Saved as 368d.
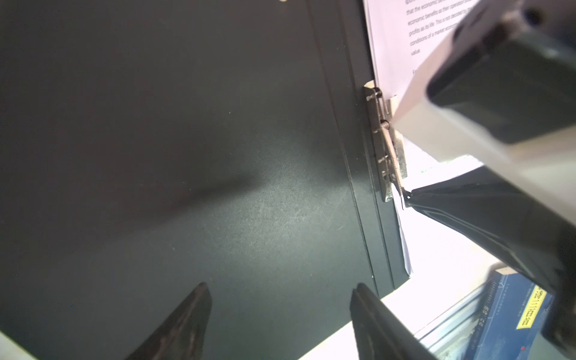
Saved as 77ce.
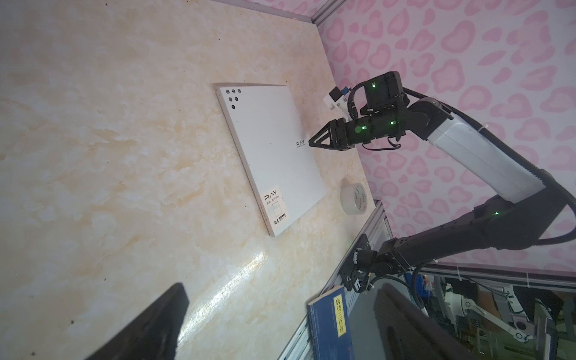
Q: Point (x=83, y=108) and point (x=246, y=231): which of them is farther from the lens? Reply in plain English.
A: Probably point (x=246, y=231).
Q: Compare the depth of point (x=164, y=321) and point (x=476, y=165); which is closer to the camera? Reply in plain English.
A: Point (x=164, y=321) is nearer.
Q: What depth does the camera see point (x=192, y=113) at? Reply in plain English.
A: 374 mm, roughly.
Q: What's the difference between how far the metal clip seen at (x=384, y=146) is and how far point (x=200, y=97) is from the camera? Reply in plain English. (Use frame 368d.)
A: 46 mm more distance.
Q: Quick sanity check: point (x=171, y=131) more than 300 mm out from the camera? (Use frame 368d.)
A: No.
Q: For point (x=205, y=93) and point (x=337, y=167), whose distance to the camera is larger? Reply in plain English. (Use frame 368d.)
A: Probably point (x=337, y=167).
